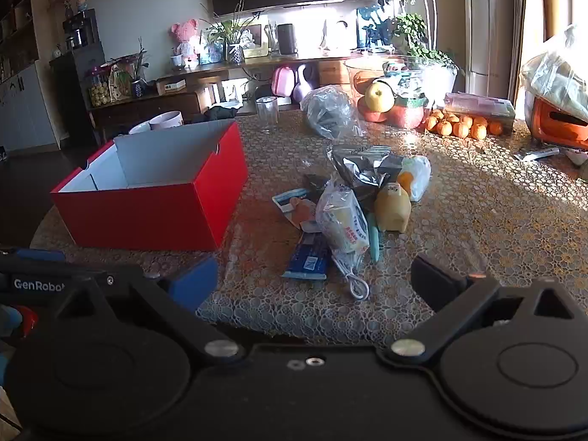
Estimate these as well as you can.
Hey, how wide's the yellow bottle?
1.9 in.
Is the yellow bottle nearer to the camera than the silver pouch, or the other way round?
The yellow bottle.
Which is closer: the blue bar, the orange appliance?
The blue bar.
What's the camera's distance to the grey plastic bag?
26.4 in.
